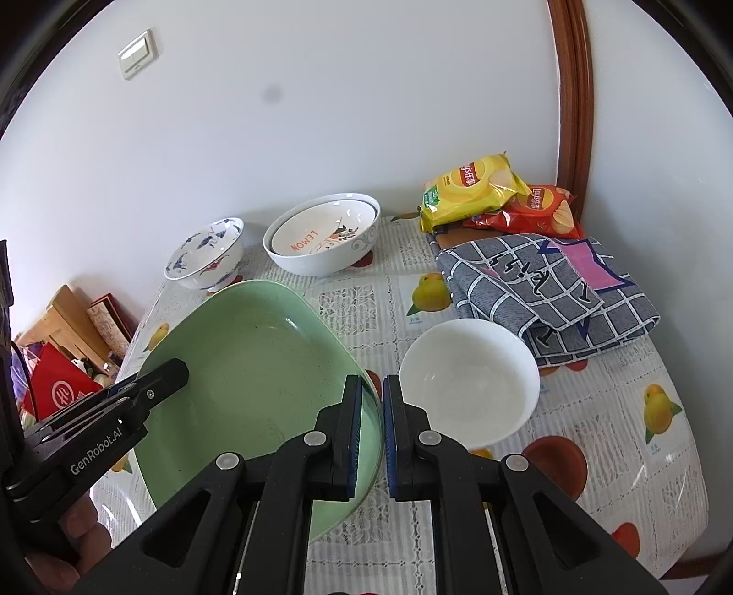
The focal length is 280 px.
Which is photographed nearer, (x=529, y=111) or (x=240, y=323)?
(x=240, y=323)

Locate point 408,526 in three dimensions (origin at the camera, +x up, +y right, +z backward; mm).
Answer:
(-186, 32, -192)

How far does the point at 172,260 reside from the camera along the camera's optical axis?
45.0cm

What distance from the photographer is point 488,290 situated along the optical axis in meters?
0.27

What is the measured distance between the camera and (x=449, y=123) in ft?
1.38

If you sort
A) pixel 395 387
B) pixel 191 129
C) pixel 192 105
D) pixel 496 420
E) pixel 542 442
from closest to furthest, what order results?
pixel 395 387 < pixel 542 442 < pixel 496 420 < pixel 192 105 < pixel 191 129

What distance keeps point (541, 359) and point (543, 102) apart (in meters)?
0.51

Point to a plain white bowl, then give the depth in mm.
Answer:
(467,380), 270 mm

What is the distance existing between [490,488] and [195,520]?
0.257 ft

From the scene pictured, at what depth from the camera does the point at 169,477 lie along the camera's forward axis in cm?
11.9

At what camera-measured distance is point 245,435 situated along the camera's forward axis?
0.14 m

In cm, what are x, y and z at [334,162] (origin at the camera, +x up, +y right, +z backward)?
(27.7, -6.9, -46.8)

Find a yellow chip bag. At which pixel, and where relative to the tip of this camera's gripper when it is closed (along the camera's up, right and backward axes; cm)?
(472, 187), offset (22.7, 15.1, -25.4)

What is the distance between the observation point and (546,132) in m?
0.41

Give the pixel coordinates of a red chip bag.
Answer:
(536, 208)

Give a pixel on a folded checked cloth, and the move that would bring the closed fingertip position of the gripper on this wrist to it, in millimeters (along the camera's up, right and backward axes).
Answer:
[549,293], offset (60, 216, -166)

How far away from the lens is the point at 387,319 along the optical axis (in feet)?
1.16

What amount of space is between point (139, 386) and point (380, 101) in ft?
1.68

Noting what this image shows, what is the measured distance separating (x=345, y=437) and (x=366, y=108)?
50.7 centimetres

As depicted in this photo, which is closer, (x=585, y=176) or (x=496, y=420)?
(x=496, y=420)

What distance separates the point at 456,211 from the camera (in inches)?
15.70
